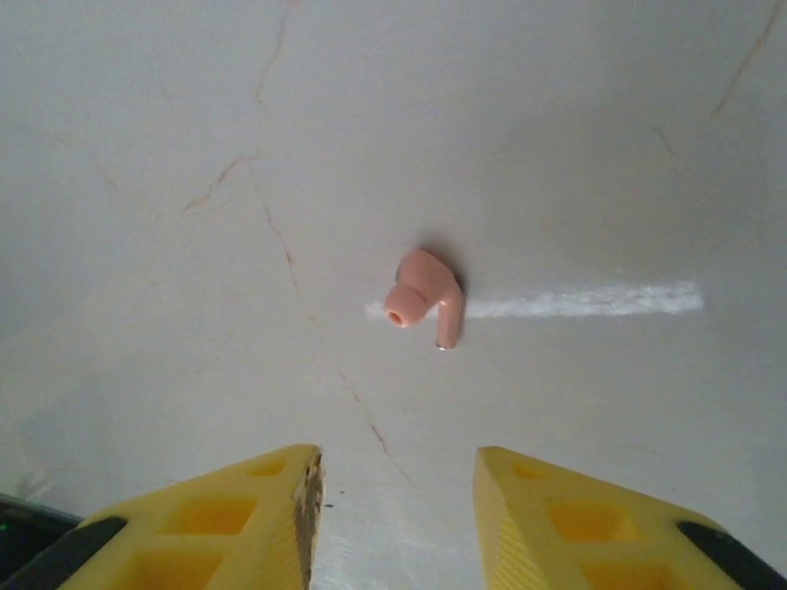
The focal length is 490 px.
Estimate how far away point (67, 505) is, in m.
0.385
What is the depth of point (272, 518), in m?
0.064
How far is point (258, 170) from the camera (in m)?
0.152
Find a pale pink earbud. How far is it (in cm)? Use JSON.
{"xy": [427, 283], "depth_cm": 13.2}
